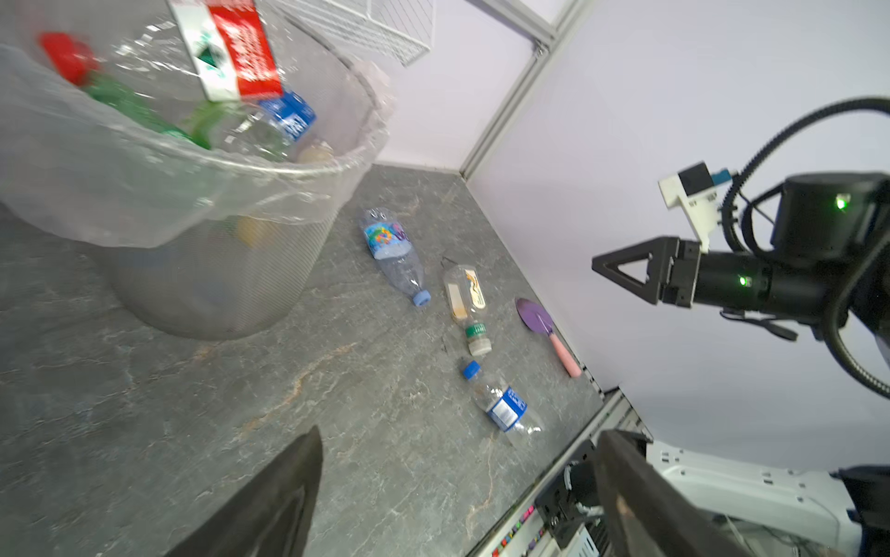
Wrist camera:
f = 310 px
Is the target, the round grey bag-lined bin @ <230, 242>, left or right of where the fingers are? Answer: left
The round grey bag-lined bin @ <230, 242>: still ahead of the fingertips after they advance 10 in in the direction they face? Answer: No
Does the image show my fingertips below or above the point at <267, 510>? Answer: Above
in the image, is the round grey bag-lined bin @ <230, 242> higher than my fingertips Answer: Yes
